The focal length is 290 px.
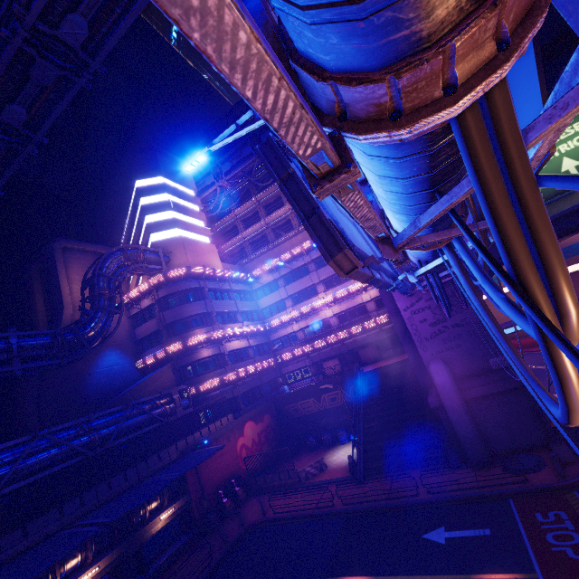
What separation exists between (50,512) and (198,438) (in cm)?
1041

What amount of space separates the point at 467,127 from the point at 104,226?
145 feet

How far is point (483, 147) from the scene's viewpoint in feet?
7.02

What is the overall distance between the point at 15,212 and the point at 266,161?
63815mm

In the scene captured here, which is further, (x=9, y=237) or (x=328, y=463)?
(x=9, y=237)

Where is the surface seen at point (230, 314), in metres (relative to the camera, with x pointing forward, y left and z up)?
(35.34, 7.23, -3.04)

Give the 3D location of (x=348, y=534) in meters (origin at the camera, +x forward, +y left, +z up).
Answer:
(15.71, -3.22, -13.28)

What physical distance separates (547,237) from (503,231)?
337 millimetres

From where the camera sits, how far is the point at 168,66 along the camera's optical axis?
6028 cm

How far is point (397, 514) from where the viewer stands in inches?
623

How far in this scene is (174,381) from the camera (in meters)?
29.2

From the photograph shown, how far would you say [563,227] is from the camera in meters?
18.8

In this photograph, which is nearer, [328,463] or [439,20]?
[439,20]

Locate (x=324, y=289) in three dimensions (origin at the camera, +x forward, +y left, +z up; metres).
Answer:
(37.41, -4.50, -0.06)

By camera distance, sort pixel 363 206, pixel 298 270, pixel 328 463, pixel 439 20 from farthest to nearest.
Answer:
pixel 298 270 → pixel 328 463 → pixel 363 206 → pixel 439 20

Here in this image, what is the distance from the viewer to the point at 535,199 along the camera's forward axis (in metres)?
2.26

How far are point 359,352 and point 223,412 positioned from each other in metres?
17.1

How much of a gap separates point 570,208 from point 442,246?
17.4m

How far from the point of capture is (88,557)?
618 inches

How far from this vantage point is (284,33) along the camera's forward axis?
197cm

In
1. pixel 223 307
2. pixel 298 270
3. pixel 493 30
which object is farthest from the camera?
pixel 298 270

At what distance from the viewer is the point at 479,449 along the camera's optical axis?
16.8 metres

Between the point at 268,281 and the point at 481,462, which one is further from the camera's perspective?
the point at 268,281
